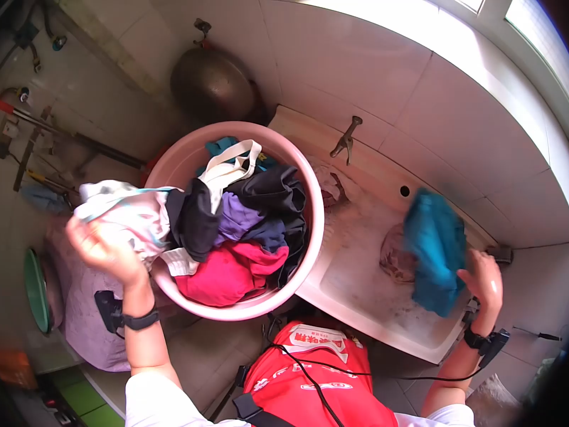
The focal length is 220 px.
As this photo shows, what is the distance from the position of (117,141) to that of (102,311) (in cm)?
85.1

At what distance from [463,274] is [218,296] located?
51.0 centimetres

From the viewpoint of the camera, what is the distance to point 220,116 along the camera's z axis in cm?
66.8

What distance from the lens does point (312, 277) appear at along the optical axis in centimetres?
62.6

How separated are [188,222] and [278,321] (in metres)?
0.67

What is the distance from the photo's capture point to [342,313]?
1.946 ft

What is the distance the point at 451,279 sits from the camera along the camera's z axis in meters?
0.40

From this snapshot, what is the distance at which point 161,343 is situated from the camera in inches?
11.49

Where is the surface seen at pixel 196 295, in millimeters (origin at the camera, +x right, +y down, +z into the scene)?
(-181, 174, 409)

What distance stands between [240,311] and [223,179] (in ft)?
0.91

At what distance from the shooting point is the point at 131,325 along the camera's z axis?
23.4 centimetres

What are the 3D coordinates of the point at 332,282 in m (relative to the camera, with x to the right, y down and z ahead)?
(0.161, 0.226, 0.684)

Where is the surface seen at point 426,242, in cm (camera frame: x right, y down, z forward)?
(29.3, 6.4, 37.7)

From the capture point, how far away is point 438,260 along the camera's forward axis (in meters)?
0.38

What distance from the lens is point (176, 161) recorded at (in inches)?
19.64

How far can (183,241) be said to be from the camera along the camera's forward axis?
0.40 meters

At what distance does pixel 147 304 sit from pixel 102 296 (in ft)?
0.26
